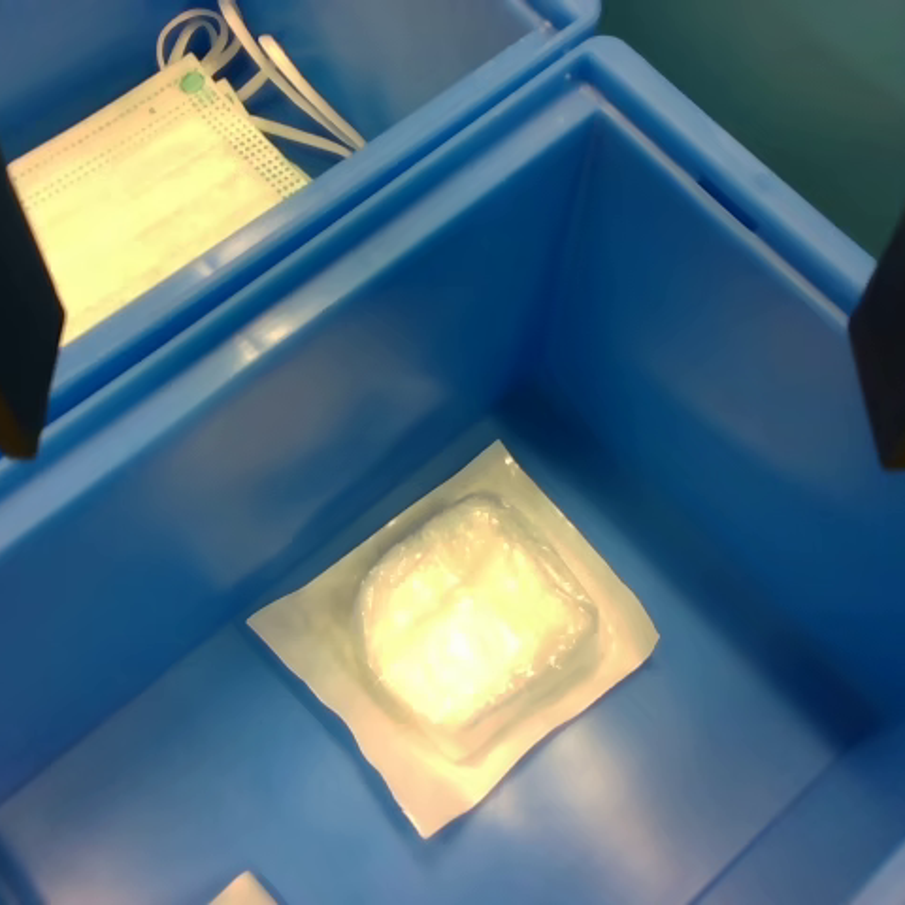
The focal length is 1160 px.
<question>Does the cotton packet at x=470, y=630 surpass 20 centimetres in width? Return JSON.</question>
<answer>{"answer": false}</answer>
